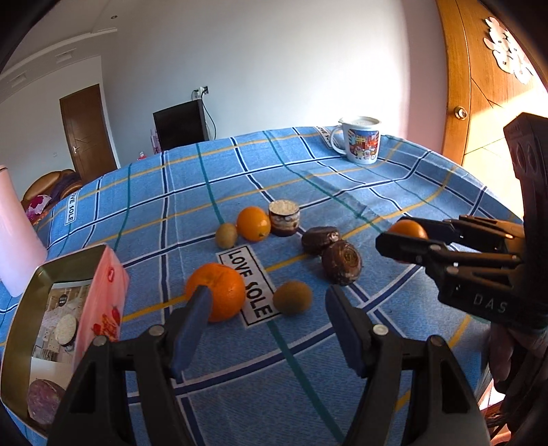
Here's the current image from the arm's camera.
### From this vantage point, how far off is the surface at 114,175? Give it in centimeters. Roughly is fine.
34 centimeters

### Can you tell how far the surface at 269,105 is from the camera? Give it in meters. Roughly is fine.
1.20 meters

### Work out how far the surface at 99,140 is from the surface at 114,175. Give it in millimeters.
4185 millimeters

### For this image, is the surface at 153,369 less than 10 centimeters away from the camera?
yes

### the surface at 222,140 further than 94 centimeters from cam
no

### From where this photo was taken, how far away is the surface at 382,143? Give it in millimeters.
431 millimeters

